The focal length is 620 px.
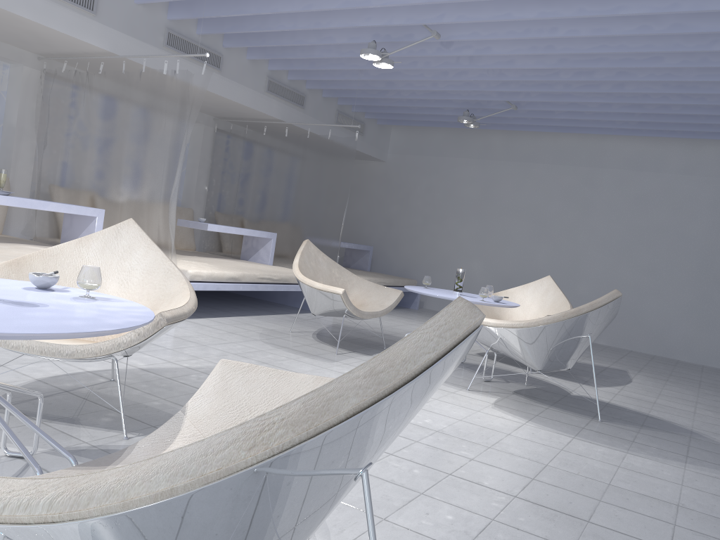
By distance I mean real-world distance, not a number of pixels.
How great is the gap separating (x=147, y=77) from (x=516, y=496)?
160 inches

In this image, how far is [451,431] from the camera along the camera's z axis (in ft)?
9.53

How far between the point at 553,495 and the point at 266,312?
3999mm

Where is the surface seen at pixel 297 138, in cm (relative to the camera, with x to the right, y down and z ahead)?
(-69, -143, 679)

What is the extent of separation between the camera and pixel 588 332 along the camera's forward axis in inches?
142

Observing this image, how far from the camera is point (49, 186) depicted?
536 cm

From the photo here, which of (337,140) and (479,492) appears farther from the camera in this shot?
(337,140)

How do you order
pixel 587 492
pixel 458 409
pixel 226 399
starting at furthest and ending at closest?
pixel 458 409 > pixel 587 492 > pixel 226 399

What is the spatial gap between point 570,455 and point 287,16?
13.4 ft

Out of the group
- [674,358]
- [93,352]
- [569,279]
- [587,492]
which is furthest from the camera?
[569,279]

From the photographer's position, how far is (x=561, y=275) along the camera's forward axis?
7865 millimetres

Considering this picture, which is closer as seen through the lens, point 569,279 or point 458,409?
point 458,409

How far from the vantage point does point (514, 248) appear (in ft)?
26.8

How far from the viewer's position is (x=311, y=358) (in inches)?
161

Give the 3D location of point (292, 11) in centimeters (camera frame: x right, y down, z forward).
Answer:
(-51, -197, 474)

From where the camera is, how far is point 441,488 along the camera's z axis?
219 cm

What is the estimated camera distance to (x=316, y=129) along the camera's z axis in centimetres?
753

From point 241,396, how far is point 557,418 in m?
2.49

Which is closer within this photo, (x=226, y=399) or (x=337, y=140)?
(x=226, y=399)

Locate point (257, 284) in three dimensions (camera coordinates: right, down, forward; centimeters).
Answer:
(-89, 13, 542)

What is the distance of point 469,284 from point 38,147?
540 centimetres

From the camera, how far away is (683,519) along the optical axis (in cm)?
224

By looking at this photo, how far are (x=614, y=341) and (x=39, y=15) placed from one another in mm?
6735
